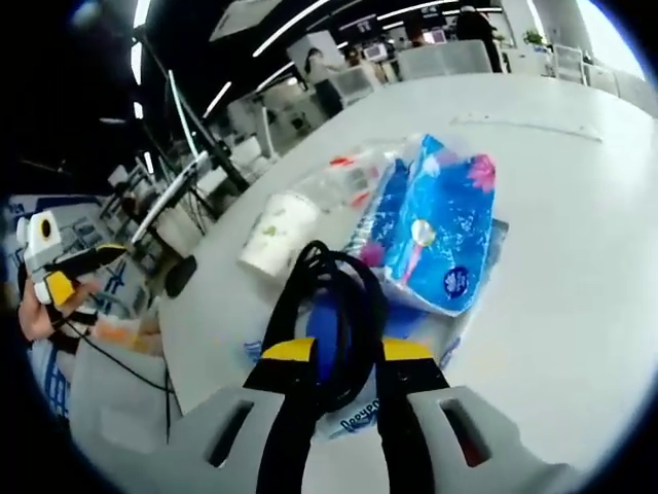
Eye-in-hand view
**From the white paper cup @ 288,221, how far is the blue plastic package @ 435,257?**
13.1 centimeters

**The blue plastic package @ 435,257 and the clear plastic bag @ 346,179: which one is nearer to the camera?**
the blue plastic package

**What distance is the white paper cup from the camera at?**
19.8 centimeters

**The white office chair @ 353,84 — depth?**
193.8 centimeters

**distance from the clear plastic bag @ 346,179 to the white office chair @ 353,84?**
238.6 centimeters

